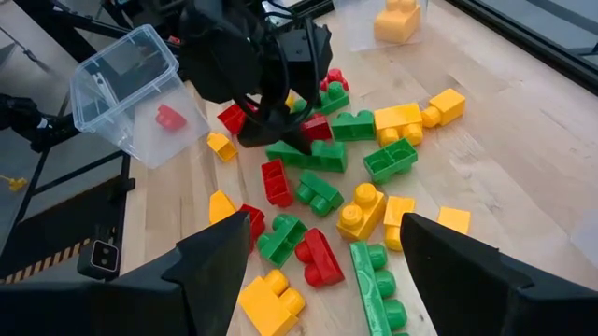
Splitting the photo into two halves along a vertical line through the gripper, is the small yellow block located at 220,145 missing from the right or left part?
right
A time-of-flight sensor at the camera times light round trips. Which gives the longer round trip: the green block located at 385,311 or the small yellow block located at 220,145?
the small yellow block
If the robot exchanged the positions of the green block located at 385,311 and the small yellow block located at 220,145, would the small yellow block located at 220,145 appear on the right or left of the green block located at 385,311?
right
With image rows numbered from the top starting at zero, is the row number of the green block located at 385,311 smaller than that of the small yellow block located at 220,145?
no
